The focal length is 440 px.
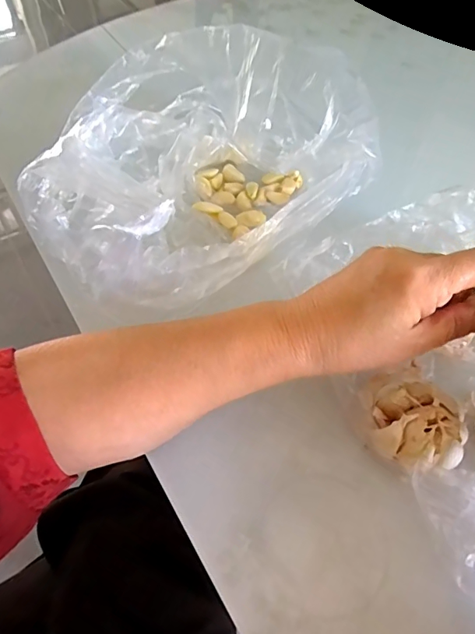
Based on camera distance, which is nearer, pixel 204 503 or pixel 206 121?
pixel 204 503

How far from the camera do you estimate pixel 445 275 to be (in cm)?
21.9

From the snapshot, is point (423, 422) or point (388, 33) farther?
point (388, 33)

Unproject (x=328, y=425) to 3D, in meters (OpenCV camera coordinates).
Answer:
(0.058, 0.070, 0.283)

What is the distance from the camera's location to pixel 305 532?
0.819 ft

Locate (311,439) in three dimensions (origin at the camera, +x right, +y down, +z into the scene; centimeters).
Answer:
(4.7, 7.8, 28.0)

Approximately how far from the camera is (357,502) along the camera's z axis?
10.10 inches

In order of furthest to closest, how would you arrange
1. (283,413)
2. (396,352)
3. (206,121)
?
(206,121)
(283,413)
(396,352)

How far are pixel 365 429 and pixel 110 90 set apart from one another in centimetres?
35.8

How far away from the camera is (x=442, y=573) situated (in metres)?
0.229

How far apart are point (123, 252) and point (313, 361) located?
0.419ft

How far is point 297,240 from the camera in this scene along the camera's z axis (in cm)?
33.4

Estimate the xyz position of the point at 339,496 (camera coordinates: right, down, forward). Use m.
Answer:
(0.060, 0.106, 0.260)

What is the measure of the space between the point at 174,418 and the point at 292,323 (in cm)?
8.5

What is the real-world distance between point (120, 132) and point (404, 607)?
408 mm

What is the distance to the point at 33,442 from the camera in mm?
241

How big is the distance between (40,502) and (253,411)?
0.143 m

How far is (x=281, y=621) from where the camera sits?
22.4cm

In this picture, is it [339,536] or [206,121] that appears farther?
[206,121]

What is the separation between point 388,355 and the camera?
23.5 centimetres

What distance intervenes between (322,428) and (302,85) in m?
0.282

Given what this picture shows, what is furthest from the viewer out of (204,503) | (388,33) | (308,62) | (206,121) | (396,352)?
(388,33)

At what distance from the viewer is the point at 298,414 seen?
28.9 centimetres
